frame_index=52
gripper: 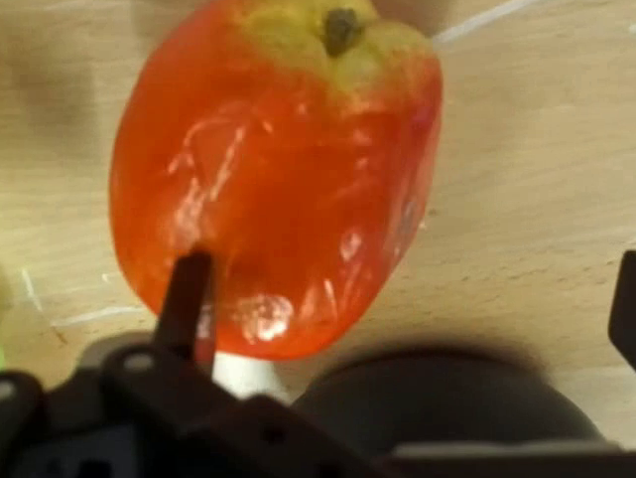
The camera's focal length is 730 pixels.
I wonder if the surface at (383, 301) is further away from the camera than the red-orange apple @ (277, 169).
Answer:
yes
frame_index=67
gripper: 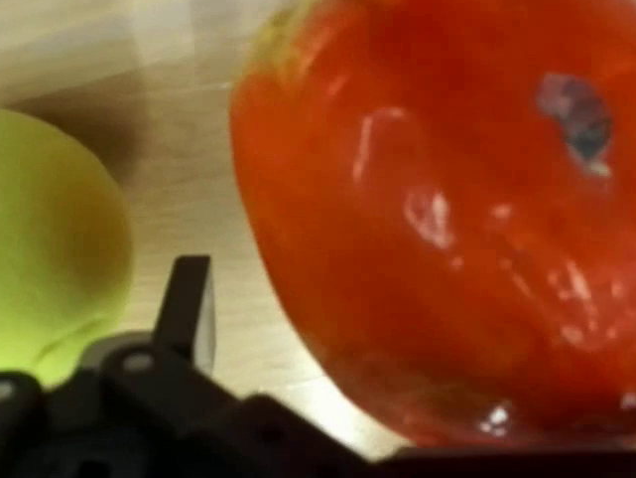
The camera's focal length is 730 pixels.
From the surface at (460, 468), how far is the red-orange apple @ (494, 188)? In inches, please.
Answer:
1.4 in
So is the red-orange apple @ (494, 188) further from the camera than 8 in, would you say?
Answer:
no
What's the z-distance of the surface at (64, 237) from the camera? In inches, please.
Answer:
5.6 in
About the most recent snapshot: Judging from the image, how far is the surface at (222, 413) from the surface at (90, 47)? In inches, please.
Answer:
3.6 in
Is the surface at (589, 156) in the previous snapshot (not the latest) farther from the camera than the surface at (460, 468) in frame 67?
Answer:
yes
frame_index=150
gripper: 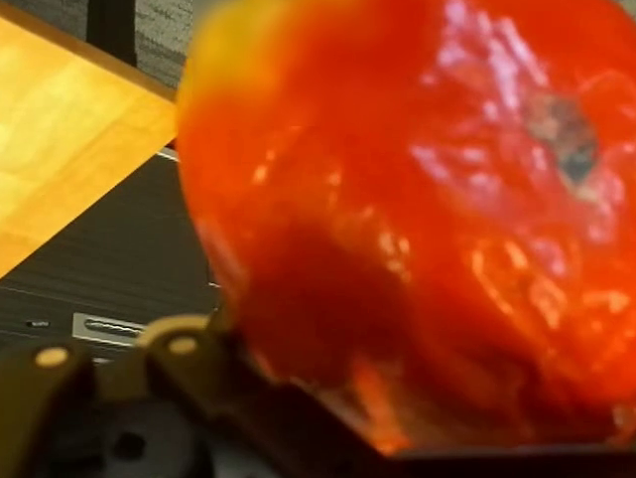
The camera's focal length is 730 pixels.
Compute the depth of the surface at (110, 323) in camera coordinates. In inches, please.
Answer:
54.2 in
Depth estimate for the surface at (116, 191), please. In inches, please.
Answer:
60.0 in
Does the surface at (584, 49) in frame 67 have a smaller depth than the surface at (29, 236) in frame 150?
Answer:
yes
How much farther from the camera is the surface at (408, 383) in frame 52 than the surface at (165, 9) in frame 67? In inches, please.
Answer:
5.4 in
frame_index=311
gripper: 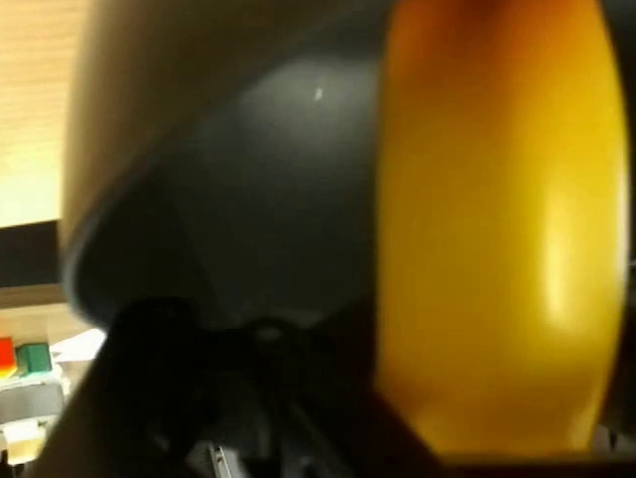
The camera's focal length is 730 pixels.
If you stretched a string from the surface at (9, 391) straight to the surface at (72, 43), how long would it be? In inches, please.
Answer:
39.8 in
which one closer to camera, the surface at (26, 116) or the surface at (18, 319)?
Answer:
the surface at (26, 116)
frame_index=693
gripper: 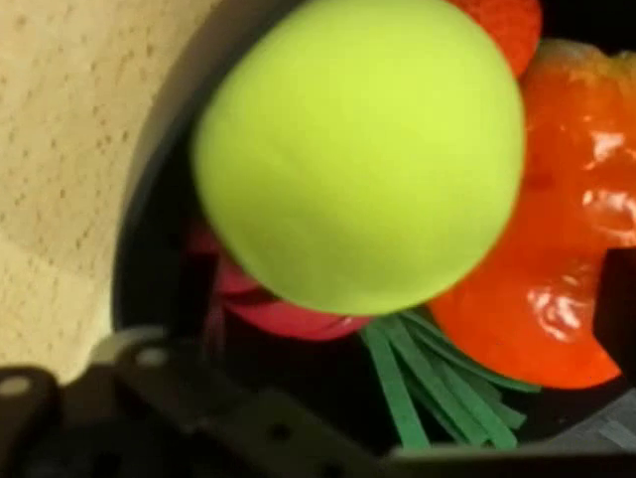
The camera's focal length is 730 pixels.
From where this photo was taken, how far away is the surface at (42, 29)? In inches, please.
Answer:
6.6 in
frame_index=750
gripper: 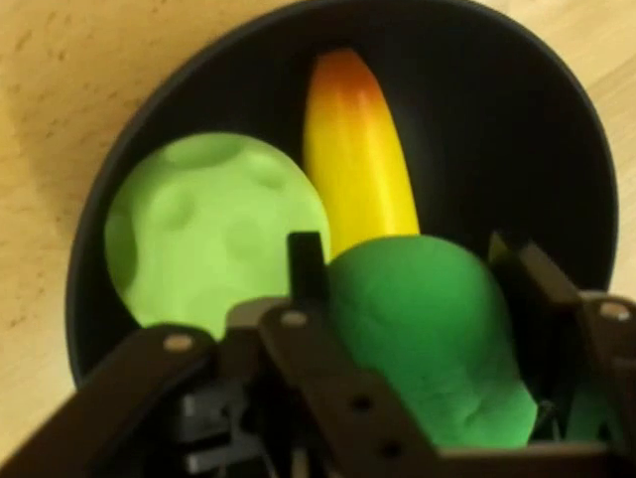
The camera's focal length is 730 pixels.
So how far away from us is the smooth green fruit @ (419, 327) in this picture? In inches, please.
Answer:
5.6 in
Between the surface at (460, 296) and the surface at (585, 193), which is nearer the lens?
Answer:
the surface at (460, 296)
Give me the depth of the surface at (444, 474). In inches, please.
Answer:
3.2 in
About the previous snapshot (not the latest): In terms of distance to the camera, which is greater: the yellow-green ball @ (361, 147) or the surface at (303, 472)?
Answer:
the yellow-green ball @ (361, 147)
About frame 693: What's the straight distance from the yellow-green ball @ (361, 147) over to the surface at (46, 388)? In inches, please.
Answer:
2.6 in
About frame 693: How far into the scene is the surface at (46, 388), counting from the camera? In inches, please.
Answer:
4.1 in
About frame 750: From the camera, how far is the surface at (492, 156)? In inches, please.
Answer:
9.8 in
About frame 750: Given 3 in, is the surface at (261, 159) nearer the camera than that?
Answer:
no
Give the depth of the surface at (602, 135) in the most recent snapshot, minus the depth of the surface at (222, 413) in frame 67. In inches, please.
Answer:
4.6 in
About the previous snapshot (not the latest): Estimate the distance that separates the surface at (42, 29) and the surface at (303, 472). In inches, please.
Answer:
5.1 in
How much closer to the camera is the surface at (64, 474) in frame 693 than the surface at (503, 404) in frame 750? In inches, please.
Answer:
1.5 in
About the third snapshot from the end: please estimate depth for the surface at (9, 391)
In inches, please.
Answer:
41.2 in
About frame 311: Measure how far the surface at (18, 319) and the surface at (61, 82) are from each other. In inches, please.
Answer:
30.8 in
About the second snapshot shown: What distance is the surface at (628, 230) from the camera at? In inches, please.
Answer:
3.9 in
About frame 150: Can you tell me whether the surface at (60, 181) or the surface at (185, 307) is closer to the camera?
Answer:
the surface at (60, 181)
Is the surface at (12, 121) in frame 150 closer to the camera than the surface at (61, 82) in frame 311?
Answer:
no
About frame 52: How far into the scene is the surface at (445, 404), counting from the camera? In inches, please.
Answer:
10.6 in
